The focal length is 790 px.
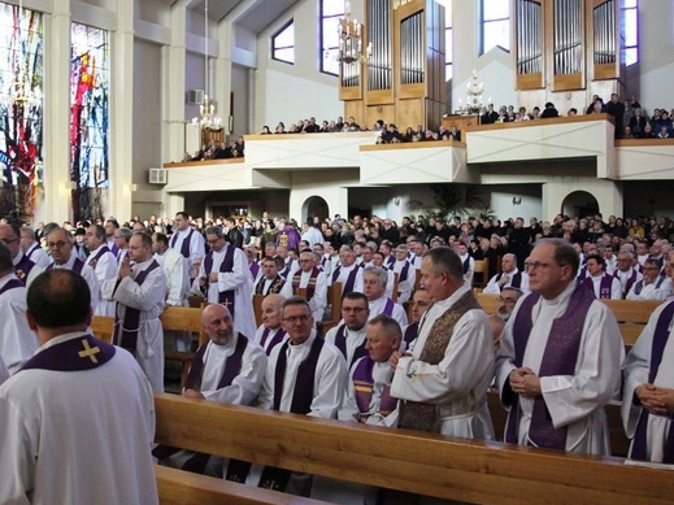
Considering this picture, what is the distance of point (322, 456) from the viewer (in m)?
3.37

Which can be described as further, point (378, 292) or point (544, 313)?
point (378, 292)

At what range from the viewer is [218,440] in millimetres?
3671

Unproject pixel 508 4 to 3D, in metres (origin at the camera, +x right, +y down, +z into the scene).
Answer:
(5.20, -7.53, 24.06)

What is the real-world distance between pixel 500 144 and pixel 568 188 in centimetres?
245

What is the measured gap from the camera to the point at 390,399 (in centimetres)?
438

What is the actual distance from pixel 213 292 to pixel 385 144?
447 inches

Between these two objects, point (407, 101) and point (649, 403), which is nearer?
point (649, 403)

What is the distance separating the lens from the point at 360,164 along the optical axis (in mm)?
20873

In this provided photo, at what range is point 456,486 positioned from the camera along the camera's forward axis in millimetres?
3074

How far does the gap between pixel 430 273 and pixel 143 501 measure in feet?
5.52

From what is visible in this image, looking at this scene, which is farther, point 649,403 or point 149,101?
point 149,101

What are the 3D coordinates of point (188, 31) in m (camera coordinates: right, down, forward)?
(-4.72, -7.04, 25.35)

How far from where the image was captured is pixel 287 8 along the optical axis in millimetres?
27693

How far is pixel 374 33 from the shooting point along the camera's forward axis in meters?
23.8

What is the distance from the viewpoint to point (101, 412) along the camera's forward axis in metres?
2.28

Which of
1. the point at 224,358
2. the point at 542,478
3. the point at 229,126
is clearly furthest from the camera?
the point at 229,126

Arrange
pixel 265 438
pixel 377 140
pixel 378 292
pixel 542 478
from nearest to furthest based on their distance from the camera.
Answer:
pixel 542 478 → pixel 265 438 → pixel 378 292 → pixel 377 140

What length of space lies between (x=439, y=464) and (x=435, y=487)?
0.10 meters

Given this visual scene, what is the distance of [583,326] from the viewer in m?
3.49

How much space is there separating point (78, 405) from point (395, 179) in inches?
713

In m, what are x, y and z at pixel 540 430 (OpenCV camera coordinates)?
(0.91, 0.79, 3.53)

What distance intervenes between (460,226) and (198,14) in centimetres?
1297
